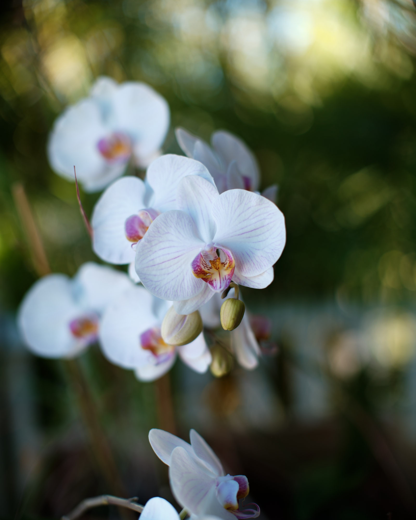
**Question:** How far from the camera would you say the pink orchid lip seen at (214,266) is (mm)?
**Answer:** 271 mm

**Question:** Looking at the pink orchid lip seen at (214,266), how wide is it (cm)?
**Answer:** 2.4 cm

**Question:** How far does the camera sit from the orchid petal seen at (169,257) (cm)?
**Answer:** 27.2 cm

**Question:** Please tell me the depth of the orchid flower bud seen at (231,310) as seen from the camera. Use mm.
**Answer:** 259 mm

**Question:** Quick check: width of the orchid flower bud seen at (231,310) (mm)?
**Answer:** 13 mm

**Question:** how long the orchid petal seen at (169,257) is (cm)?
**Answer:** 5.0 cm

